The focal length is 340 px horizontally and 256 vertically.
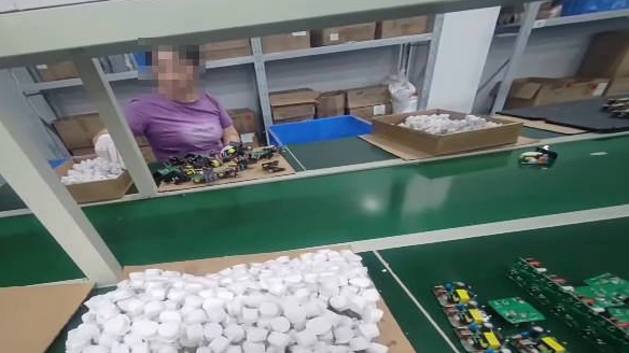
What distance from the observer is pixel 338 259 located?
0.466 metres

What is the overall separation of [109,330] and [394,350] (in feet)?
1.002

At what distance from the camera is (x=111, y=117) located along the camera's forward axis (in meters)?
0.763

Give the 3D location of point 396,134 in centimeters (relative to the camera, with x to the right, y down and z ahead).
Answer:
(24.4, -15.0, 117.2)

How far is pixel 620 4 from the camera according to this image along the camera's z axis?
10.275 ft

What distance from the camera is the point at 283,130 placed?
2170mm

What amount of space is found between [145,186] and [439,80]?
3204 millimetres

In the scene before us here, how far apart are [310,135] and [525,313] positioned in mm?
1845

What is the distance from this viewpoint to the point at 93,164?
1.075m

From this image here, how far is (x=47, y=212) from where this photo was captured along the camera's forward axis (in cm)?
37.9

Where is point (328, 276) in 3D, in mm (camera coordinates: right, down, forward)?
(18, 154, 376)

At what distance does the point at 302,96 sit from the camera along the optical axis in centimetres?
342.6

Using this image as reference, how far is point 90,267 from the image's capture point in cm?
42.5

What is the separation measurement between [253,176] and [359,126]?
122.1 cm

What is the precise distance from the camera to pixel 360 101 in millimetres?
3565

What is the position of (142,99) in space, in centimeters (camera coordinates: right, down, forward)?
(-61.5, -35.5, 127.2)
